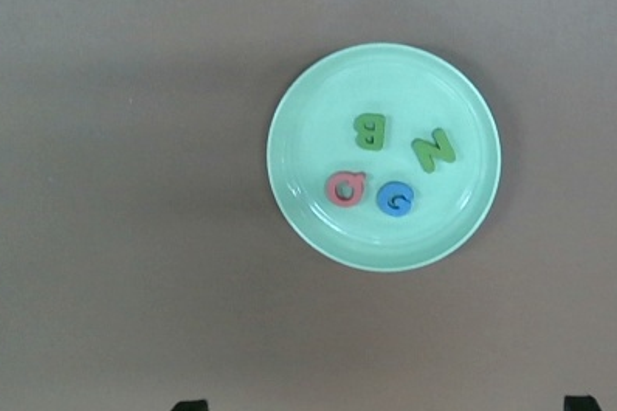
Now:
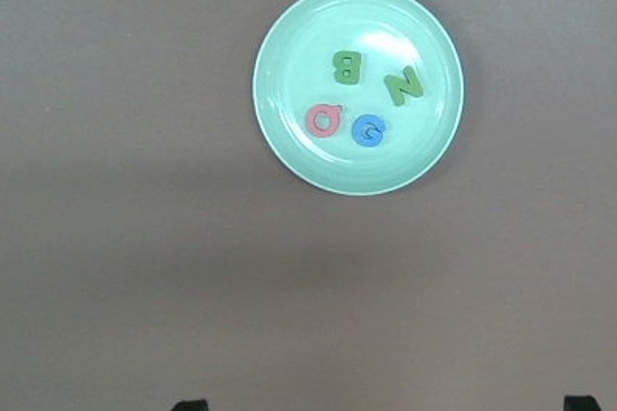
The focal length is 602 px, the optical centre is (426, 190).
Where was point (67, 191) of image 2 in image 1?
[76, 263]
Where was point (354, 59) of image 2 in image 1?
[377, 122]
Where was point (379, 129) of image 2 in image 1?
[406, 197]
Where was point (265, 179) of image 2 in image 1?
[285, 249]
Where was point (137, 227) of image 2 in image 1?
[151, 299]
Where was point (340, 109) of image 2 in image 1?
[363, 176]
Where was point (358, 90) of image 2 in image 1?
[383, 156]
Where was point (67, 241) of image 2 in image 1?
[80, 313]
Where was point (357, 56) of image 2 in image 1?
[381, 119]
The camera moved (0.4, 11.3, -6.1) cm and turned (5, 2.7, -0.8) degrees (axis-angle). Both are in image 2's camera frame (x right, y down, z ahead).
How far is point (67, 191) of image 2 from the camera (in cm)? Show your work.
Match in image 1: (76, 263)
Lens distortion: small
Without the rotation = (76, 263) rotated by (-5, -2.7, 0.8) degrees = (30, 315)
Parallax in y = 315 - 191 = 124 px
Pixels from centre = 315 - 190 = 125 px
Depth = (focal length · move down - pixels from centre · move ahead) / parallax = (602 · 11.3 - 125 · (-6.1)) / 124 = (6802.6 - (-762.5)) / 124 = 7565.1 / 124 = 61.0 cm
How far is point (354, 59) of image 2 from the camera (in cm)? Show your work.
Match in image 1: (377, 122)
Lens distortion: small
Without the rotation = (377, 122) rotated by (-5, -2.7, 0.8) degrees = (349, 174)
Parallax in y = 174 - 59 = 115 px
Pixels from centre = 174 - 190 = -16 px
Depth = (focal length · move down - pixels from centre · move ahead) / parallax = (602 · 11.3 - (-16) · (-6.1)) / 115 = (6802.6 - 97.6) / 115 = 6705 / 115 = 58.3 cm
